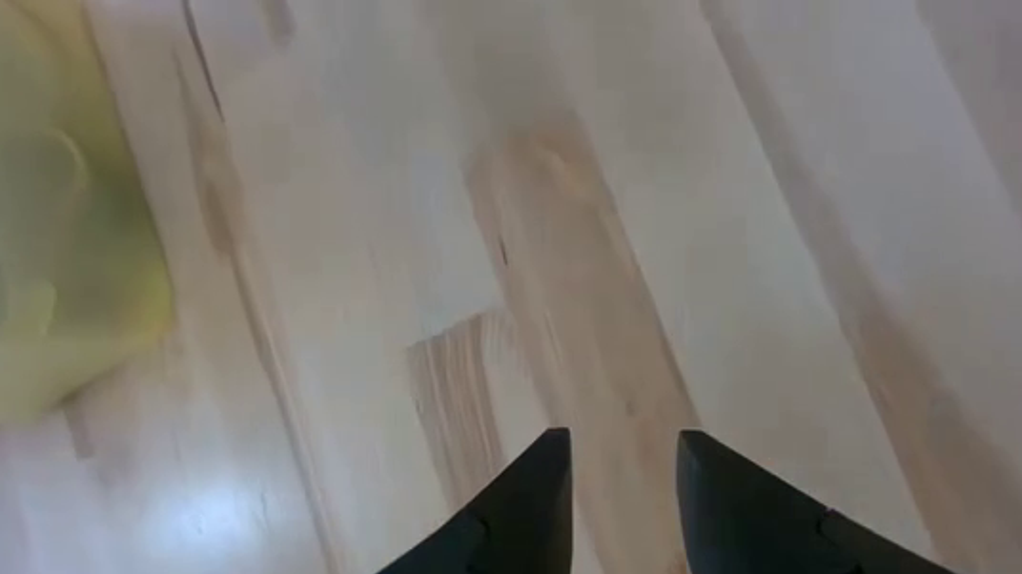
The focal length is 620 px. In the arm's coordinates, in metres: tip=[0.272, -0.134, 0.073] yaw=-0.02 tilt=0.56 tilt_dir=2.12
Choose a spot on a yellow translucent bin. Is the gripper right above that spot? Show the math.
Yellow translucent bin: at (71, 311)
Spot straight below the gripper: (685, 441)
Gap right in the image ≈ -0.201 m
Gap up in the image ≈ 0.043 m
Image right, in the arm's axes = (cos(yaw), sin(yaw)) = (cos(-0.02), sin(-0.02)) = (1.000, -0.020)
Image up, in the arm's axes = (-sin(yaw), cos(yaw)) = (0.020, 1.000)
Move = gap right · image right + gap up · image up = -0.201 · (1.000, -0.020) + 0.043 · (0.020, 1.000) = (-0.200, 0.047) m
Target = tip + move = (0.272, -0.134) + (-0.200, 0.047) = (0.072, -0.087) m
Length of the move = √((-0.200)² + 0.047²) = 0.205 m
Lined up (within 0.02 m)? 0.205 ≥ 0.02, so no
